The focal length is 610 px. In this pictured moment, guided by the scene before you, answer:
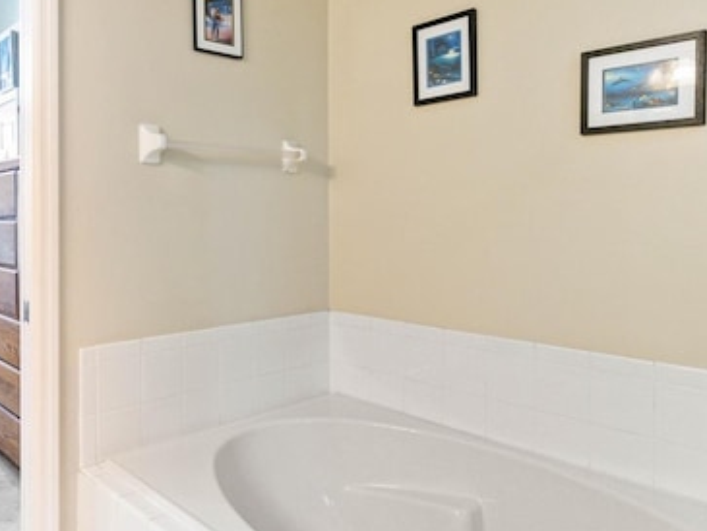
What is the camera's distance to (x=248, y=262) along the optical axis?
2064 mm

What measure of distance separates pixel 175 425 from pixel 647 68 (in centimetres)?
160

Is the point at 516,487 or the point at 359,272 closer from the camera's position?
the point at 516,487

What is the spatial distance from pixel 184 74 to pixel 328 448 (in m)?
1.28

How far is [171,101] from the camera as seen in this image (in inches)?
70.6

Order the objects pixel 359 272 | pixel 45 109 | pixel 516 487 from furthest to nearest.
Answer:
pixel 359 272, pixel 516 487, pixel 45 109

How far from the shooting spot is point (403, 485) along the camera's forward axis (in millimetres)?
1916

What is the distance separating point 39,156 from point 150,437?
87 centimetres

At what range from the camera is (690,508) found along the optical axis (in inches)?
61.4

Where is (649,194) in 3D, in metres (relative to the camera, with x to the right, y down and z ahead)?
(0.71, -0.17, 1.65)

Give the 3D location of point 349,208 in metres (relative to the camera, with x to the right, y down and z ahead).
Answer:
(-0.02, -0.21, 2.28)

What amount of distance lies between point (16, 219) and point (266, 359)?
49.1 inches

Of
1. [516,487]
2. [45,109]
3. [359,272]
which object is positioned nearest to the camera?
[45,109]

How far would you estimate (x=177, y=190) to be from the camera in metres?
1.82

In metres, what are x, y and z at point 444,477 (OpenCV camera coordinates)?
(0.26, 0.62, 1.87)

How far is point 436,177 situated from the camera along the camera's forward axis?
2025 mm

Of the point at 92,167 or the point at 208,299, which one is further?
the point at 208,299

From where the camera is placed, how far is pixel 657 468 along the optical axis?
1654 millimetres

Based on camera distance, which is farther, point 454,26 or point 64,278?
point 454,26

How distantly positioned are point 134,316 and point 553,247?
1206 mm

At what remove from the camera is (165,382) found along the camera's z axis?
1.80 m

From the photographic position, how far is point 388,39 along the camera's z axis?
213cm

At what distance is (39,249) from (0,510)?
4.67 feet
